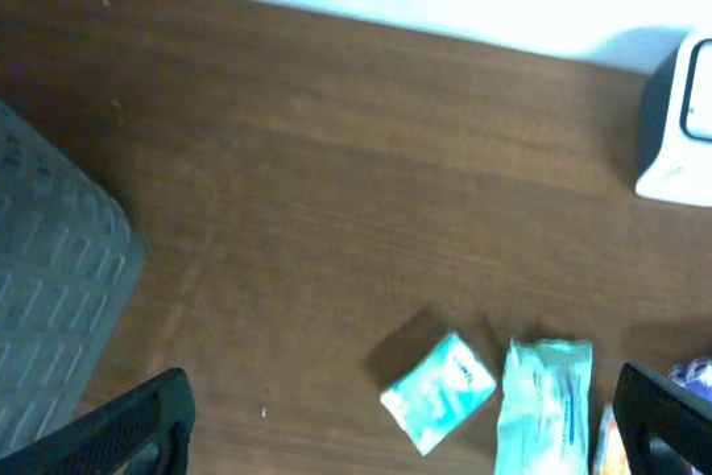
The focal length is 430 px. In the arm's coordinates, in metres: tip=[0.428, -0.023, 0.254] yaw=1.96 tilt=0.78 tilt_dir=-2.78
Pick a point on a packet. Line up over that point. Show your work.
Packet: at (442, 391)
Where the gripper would land: (396, 386)
Error right in the image ≈ 0.034 m
Error up in the image ≈ -0.003 m
Image right, in the arm's axes = (cos(yaw), sin(yaw)) = (cos(1.96), sin(1.96)) = (-0.379, 0.925)
Image up, in the arm's axes = (-sin(yaw), cos(yaw)) = (-0.925, -0.379)
Move = error right × image right + error up × image up = 0.034 × (-0.379, 0.925) + (-0.003) × (-0.925, -0.379) = (-0.010, 0.033) m
Goal = tip + move = (0.428, -0.023) + (-0.010, 0.033) = (0.418, 0.010) m
Distance to move = √((-0.010)² + 0.033²) = 0.034 m
Lined up to begin with (within 0.02 m)? 0.034 ≥ 0.02, so no
